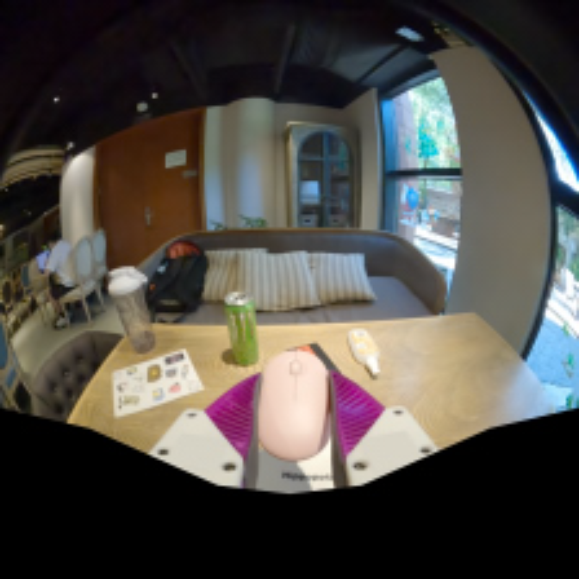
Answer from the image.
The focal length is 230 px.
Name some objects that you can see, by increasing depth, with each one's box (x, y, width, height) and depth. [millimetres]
1. clear plastic tumbler: [109, 266, 46, 88]; 405 mm
2. green soda can: [225, 292, 33, 75]; 407 mm
3. sticker sheet: [111, 349, 93, 67]; 413 mm
4. white glue bottle: [349, 328, 31, 49]; 474 mm
5. black backpack: [145, 240, 62, 83]; 1184 mm
6. striped pillow: [238, 251, 83, 59]; 1219 mm
7. striped pillow: [310, 253, 67, 52]; 1236 mm
8. striped pillow: [202, 248, 64, 54]; 1302 mm
9. gray sofa: [140, 227, 307, 99]; 1307 mm
10. glass door cabinet: [287, 124, 72, 103]; 2290 mm
11. brown wooden door: [96, 109, 108, 160]; 2553 mm

